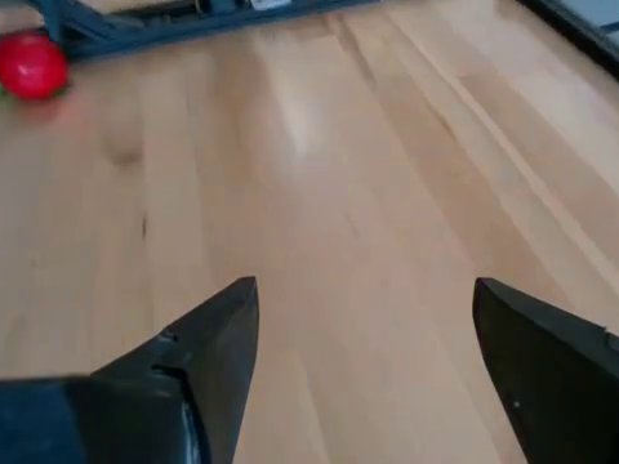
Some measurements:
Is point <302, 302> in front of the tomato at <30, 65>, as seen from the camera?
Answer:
Yes
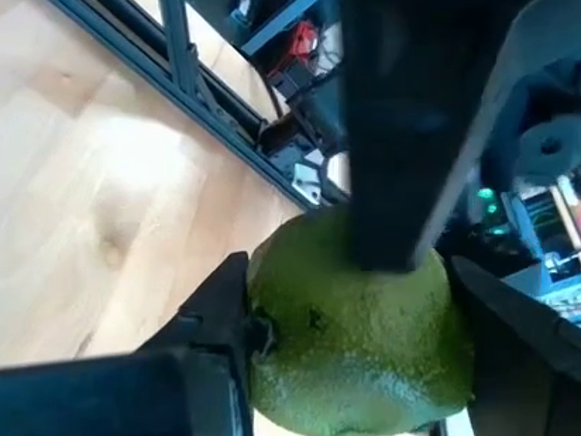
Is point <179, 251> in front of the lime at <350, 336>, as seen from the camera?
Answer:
No
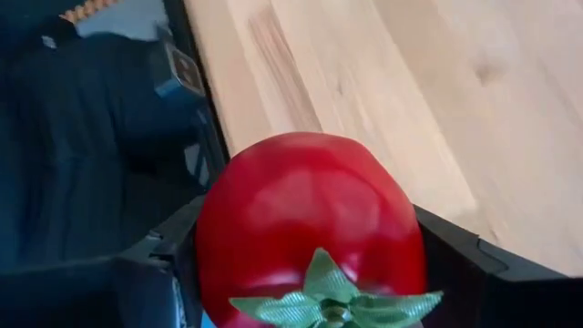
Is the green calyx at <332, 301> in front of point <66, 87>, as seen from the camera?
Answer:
Yes
